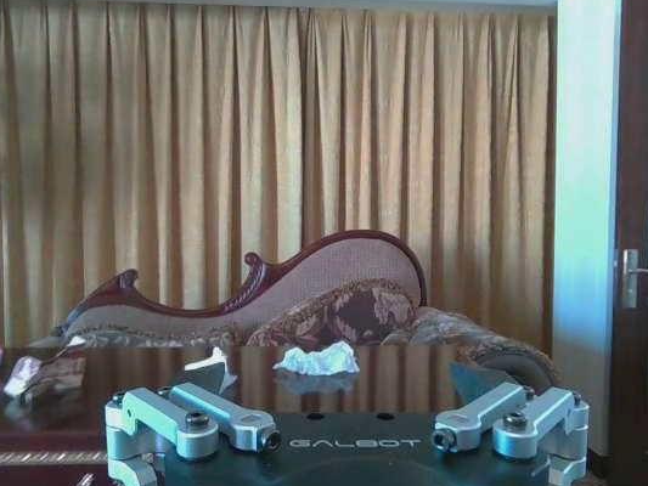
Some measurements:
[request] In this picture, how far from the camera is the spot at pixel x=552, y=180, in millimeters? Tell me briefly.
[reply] Seen from the camera, the spot at pixel x=552, y=180 lies at a depth of 2848 millimeters.
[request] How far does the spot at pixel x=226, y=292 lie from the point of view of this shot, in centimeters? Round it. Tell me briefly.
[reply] The camera is separated from the spot at pixel x=226, y=292 by 270 centimeters.
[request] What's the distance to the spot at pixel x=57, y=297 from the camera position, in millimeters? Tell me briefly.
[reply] From where the picture was taken, the spot at pixel x=57, y=297 is about 2661 millimeters away.
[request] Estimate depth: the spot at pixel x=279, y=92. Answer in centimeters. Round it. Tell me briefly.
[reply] The estimated depth of the spot at pixel x=279, y=92 from the camera is 273 centimeters.
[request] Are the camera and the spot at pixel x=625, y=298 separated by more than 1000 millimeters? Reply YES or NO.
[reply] YES
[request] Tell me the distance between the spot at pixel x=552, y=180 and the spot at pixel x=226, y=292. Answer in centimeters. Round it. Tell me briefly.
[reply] Going straight from the spot at pixel x=552, y=180 to the spot at pixel x=226, y=292 covers 202 centimeters.
